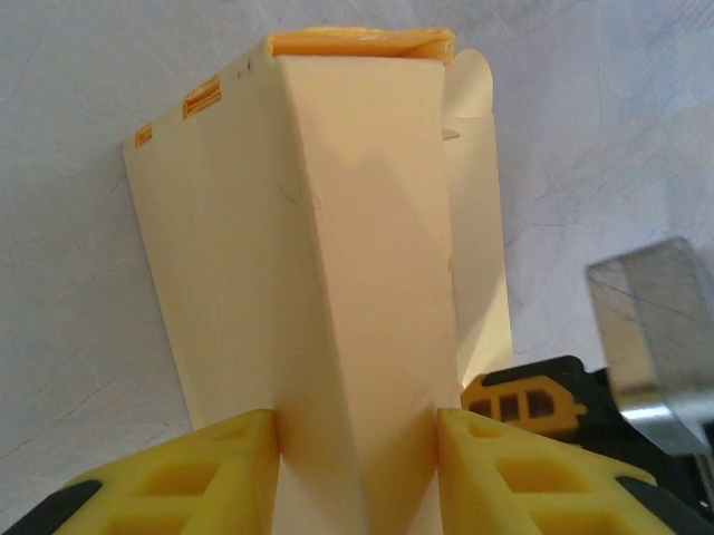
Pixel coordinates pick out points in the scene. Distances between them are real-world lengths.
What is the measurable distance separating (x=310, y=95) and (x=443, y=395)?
6.2cm

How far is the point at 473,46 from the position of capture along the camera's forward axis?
23.0 centimetres

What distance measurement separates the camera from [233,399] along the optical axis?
0.113m

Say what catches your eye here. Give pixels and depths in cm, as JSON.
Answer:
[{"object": "box", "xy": [357, 279], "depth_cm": 7.3}]

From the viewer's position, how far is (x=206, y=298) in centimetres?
11.0

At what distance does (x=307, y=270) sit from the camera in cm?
7.0

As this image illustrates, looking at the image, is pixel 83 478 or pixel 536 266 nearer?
pixel 83 478

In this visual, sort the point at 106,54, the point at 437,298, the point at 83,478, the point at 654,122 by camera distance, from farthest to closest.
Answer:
the point at 654,122, the point at 106,54, the point at 437,298, the point at 83,478

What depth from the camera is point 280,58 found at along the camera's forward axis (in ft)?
0.206

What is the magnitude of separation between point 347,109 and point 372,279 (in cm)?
2.8

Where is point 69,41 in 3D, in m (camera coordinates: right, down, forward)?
(-0.083, -0.067, 0.127)

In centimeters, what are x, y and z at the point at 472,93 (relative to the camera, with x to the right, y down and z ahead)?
(6.5, -9.3, 23.1)

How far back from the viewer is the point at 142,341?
146 millimetres

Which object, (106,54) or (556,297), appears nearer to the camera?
(106,54)

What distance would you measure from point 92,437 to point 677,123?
0.508 meters

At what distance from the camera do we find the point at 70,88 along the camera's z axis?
128 millimetres

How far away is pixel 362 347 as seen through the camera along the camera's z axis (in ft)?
0.244

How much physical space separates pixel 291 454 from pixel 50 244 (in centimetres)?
9.7
